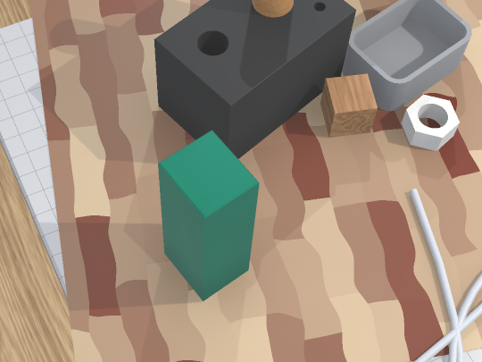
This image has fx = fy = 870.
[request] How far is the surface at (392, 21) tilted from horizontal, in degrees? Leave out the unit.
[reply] 90
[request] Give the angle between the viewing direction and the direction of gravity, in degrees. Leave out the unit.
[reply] 31
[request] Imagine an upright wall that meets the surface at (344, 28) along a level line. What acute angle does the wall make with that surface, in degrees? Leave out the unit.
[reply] 0
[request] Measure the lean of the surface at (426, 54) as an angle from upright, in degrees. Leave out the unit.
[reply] 90
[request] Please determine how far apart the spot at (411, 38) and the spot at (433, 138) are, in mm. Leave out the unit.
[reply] 96
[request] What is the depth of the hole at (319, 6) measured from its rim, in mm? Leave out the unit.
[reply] 7
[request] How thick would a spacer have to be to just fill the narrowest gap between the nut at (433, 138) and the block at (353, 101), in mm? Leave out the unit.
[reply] 24
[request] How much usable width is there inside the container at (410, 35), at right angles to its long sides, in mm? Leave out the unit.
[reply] 49
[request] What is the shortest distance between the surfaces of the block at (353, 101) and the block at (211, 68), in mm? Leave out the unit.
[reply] 6
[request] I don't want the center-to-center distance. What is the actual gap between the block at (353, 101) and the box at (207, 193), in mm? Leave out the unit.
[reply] 108
